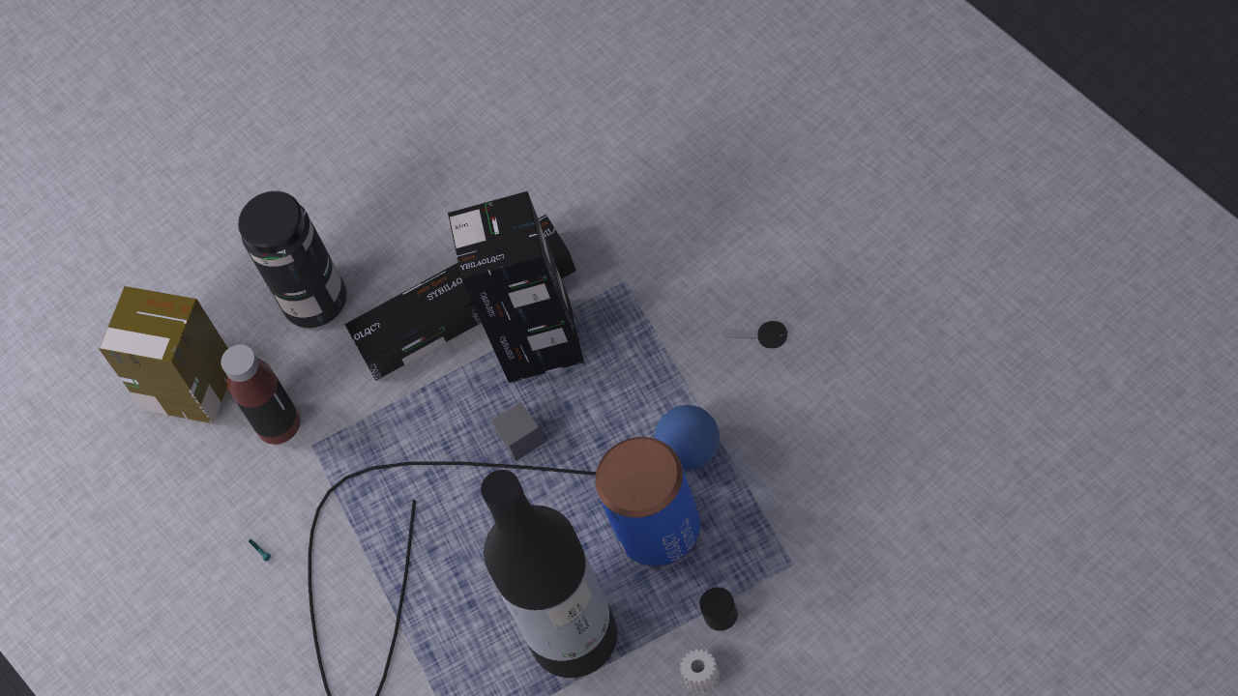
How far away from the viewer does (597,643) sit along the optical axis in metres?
2.26

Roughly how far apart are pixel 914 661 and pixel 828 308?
0.35 metres

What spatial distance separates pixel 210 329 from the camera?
243.3 cm

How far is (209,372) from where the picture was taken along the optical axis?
2.45 meters

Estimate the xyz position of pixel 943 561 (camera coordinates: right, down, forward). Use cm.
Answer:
(27.4, 18.0, 228.7)

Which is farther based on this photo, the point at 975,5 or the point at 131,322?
the point at 975,5

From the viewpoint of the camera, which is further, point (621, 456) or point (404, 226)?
point (404, 226)

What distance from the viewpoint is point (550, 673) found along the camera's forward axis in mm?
2300

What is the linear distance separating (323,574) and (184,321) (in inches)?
10.02

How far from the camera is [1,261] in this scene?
2600 mm

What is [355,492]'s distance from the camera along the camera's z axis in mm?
2414

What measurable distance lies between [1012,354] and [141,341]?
76.4 centimetres

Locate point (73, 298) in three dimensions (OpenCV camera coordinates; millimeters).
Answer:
(-517, -47, 2565)

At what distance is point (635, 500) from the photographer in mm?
2240

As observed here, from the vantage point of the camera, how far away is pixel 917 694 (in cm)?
223.6

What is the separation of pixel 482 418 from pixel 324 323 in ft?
0.60

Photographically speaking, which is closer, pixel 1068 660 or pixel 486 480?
pixel 486 480
